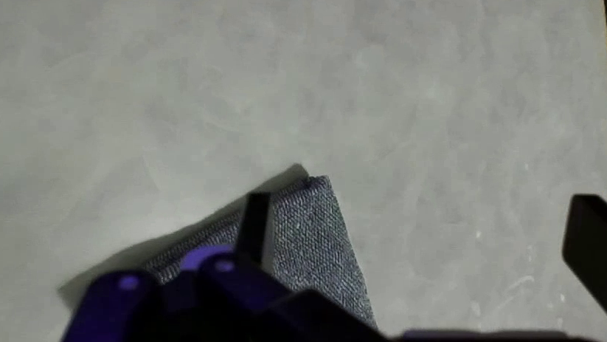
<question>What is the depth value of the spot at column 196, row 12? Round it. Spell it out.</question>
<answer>forty-three centimetres</answer>
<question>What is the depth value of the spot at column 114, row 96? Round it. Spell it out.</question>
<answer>forty centimetres</answer>
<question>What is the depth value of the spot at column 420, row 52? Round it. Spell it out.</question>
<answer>fifty-seven centimetres</answer>
